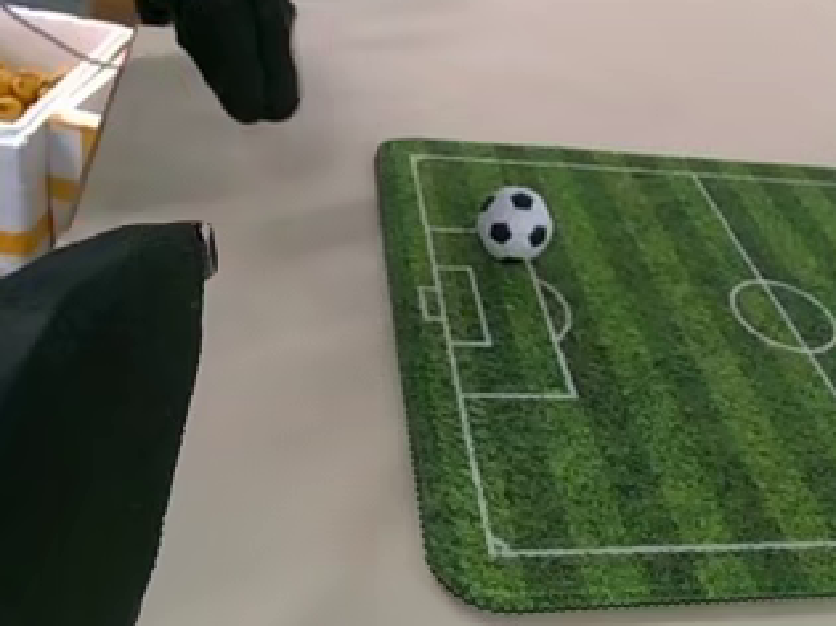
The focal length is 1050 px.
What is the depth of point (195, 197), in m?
0.323
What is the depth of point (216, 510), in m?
0.217
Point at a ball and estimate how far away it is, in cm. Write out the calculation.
Location: (513, 224)
Opposite edges: (479, 224), (553, 224)
Apparent size = 553 − 479 = 74 px
Real size ≈ 2.2 cm
Depth = focal length × real size / apparent size = 1050 × 2.2 / 74 = 31.2 cm
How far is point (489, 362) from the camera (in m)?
0.274
